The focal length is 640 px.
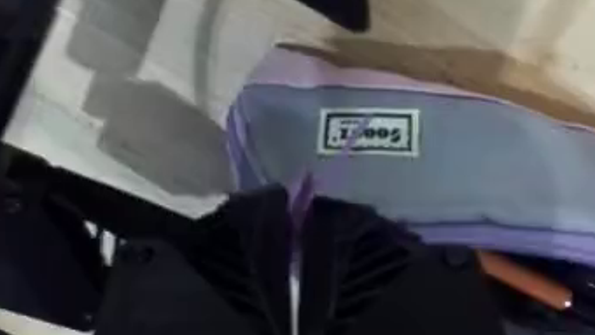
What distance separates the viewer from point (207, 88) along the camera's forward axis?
1.022 feet

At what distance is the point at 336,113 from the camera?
256 millimetres

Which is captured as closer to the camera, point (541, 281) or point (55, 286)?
point (55, 286)

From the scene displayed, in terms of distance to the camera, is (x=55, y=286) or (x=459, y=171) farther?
(x=459, y=171)

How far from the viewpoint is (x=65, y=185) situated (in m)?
0.20

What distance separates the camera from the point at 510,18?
28.2cm

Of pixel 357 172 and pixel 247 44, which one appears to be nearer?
pixel 357 172

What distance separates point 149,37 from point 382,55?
0.11 meters

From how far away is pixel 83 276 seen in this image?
0.681 feet

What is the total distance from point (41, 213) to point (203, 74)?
13.1 centimetres

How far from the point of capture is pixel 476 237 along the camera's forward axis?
22.0 centimetres

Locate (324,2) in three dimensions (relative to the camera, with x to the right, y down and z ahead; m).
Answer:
(0.009, -0.057, 0.221)

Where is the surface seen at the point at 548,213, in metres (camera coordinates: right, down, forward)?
(0.085, 0.015, 0.218)

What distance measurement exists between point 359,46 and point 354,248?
0.16 m

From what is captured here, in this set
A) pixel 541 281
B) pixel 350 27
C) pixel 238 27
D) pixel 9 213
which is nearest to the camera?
pixel 9 213

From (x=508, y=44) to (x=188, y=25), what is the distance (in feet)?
0.48

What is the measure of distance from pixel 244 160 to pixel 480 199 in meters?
0.09

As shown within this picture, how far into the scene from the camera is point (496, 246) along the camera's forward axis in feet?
0.72

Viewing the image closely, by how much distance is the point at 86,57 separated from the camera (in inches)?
12.37

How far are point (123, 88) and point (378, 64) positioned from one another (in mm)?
126

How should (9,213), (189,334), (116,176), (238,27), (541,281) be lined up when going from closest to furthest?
1. (189,334)
2. (9,213)
3. (541,281)
4. (238,27)
5. (116,176)

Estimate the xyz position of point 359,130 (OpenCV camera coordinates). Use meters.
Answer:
(0.024, -0.014, 0.250)

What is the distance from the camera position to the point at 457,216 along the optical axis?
0.22 metres
